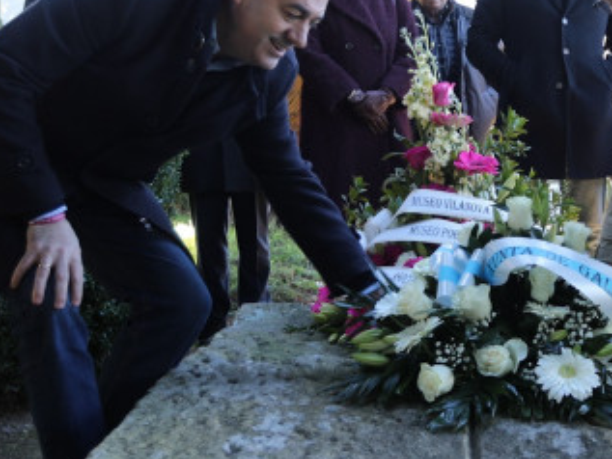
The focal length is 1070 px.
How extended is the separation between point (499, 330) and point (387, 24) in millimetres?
2559

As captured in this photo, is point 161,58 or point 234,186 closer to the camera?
point 161,58

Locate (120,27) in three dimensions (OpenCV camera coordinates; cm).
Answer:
(-43, -47, 260)

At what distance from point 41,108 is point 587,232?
1.42m

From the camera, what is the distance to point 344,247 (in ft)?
9.50

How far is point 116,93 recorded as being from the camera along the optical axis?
268 centimetres

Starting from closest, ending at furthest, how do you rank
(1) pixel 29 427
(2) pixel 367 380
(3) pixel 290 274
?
(2) pixel 367 380 < (1) pixel 29 427 < (3) pixel 290 274

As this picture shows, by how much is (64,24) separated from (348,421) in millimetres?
1119

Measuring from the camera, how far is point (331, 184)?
462cm

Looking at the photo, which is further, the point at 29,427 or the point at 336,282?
the point at 29,427

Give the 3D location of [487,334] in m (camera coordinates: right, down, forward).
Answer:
(0.42, 0.24, 2.43)

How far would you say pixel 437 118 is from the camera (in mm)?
3461

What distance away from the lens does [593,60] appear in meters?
4.54

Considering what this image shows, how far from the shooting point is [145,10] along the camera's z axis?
8.52ft

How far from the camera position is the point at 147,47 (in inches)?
104

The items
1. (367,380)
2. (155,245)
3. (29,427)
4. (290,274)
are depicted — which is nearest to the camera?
(367,380)

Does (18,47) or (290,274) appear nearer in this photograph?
(18,47)

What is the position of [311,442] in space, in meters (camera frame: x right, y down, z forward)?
(0.01, 0.43, 2.16)

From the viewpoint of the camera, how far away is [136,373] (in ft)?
9.22

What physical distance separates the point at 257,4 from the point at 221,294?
231 centimetres

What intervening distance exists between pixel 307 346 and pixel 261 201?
1875mm

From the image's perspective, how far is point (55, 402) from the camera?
263 centimetres

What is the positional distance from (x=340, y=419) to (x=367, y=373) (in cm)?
23
